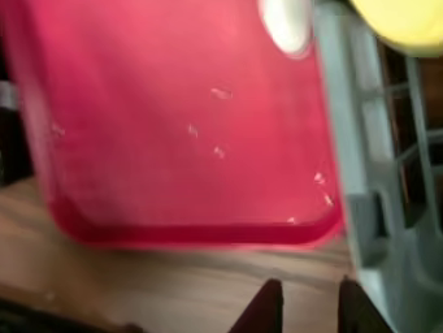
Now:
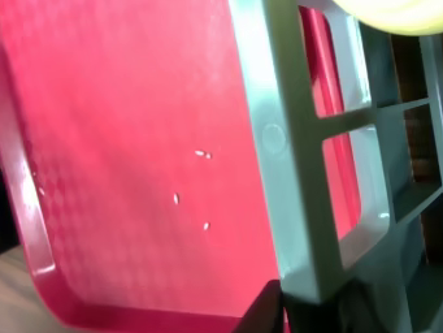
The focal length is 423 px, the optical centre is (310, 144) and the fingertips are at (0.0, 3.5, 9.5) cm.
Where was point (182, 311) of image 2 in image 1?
[190, 224]
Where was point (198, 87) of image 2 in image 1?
[220, 40]
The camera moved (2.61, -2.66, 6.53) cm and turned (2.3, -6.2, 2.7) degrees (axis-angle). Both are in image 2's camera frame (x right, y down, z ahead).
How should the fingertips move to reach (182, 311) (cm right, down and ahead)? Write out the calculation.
Same point in image 1: (190, 224)
Lens distortion: small
With the camera's turn undone = (190, 224) rotated by (-2.3, 6.2, -2.7) degrees = (242, 244)
Shift in y = 244 - 311 = -67 px
Pixels from centre = 244 - 144 = 100 px
Depth = (focal length × move down - pixels from centre × move ahead) / shift = (423 × (-2.66) - 100 × 6.53) / (-67) = (-1125.18 - 653) / (-67) = -1778.18 / (-67) = 26.5 cm
Right of the camera = (x - centre x) × depth / focal length = (182 - 310) × 26.5 / 423 = -8.0 cm
Down from the camera = (y - centre y) × depth / focal length = (311 - 144) × 26.5 / 423 = 10.5 cm
From the fingertips = (right, down, depth) - fingertips = (-8.0, 10.5, 26.5) - (0.0, 3.5, 9.5) = (-8.0, 7.0, 17.0) cm
Would the fingertips close on that exact spot? no
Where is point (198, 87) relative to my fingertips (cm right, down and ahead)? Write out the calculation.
Same point in image 1: (220, 40)
Lens distortion: small
With the camera's turn undone = (220, 40) rotated by (-2.3, 6.2, -2.7) degrees = (263, 63)
Shift in x = 263 - 198 = 65 px
Pixels from centre = 263 - 310 = -47 px
Depth = (focal length × move right - pixels from centre × move ahead) / shift = (423 × 2.61 - (-47) × 6.53) / 65 = (1104.03 - (-306.91)) / 65 = 1410.94 / 65 = 21.7 cm
Right of the camera = (x - centre x) × depth / focal length = (198 - 310) × 21.7 / 423 = -5.7 cm
Down from the camera = (y - centre y) × depth / focal length = (87 - 144) × 21.7 / 423 = -2.9 cm
From the fingertips = (right, down, depth) - fingertips = (-5.7, -2.9, 21.7) - (0.0, 3.5, 9.5) = (-5.7, -6.4, 12.2) cm
Would the fingertips close on that exact spot? no
